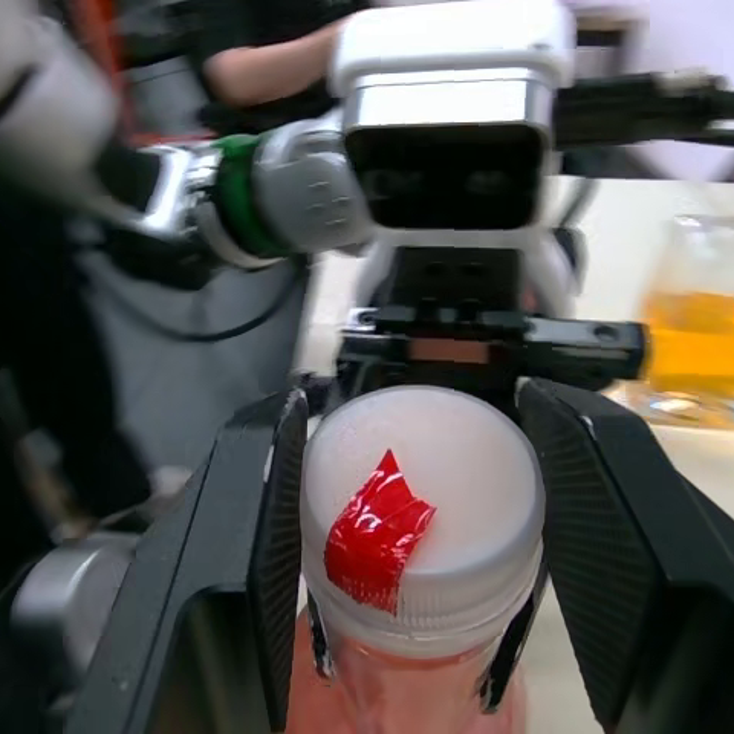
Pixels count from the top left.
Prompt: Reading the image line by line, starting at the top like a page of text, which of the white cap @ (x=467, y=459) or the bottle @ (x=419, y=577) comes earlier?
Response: the white cap

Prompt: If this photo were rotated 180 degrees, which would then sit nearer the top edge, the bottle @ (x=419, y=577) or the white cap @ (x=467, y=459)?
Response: the bottle

